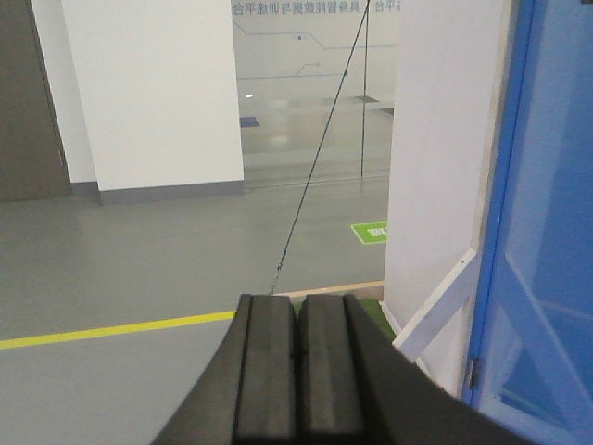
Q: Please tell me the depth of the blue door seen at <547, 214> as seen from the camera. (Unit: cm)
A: ~94.3 cm
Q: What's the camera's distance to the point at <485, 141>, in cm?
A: ~106.9 cm
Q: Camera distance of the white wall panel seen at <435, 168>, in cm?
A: ~134.9 cm
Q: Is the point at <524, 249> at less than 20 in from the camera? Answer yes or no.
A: no
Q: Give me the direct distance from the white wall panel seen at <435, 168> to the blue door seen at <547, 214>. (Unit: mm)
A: ~439 mm
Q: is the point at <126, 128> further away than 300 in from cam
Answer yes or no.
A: no
